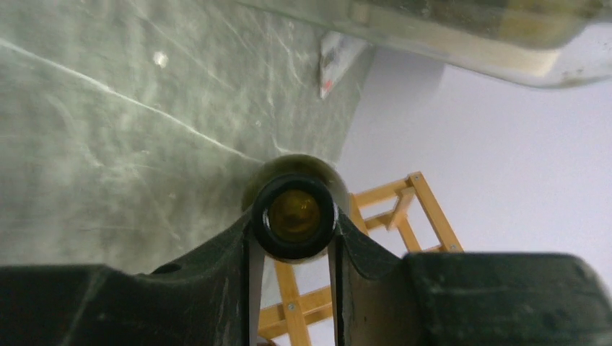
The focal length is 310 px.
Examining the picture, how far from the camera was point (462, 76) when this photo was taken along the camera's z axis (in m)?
0.551

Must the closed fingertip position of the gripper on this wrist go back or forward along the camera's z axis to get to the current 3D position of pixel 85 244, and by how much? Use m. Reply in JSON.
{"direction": "forward", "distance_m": 0.025}

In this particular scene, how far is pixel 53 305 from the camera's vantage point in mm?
31

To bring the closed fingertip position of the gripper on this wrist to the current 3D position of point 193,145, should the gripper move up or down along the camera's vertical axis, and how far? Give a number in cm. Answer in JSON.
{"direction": "up", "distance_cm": 3.7}

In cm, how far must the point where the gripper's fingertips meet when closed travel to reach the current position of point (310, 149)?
32.3

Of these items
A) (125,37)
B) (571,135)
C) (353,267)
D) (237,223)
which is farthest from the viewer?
(571,135)

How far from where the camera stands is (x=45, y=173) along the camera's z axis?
0.460 ft

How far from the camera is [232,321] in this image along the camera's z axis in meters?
0.085

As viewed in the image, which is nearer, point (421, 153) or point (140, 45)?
point (140, 45)

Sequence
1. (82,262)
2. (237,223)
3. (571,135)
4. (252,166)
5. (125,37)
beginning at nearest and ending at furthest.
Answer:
(237,223), (125,37), (82,262), (252,166), (571,135)

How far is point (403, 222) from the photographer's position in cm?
52.9

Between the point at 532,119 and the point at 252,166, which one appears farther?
the point at 532,119

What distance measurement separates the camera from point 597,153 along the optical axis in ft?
1.652

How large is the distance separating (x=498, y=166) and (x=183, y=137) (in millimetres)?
545

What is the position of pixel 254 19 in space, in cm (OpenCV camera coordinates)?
(-4.3, -11.3, 23.1)

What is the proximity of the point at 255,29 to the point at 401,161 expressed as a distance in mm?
445

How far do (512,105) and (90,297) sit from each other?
0.632m

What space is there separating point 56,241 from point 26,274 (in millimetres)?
162

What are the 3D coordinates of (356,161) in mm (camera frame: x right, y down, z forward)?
(93, -20, 646)

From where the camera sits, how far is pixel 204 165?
0.808 feet

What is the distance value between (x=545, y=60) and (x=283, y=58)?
21.5 cm

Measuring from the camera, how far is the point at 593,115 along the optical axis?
1.625 ft

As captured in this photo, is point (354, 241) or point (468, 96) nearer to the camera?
point (354, 241)

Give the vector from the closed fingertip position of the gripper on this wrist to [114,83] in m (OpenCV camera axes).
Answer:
(-0.092, -0.062, 0.004)

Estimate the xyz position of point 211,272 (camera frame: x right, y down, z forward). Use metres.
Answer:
(-0.022, 0.022, 0.070)

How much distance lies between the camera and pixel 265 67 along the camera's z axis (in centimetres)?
27.2
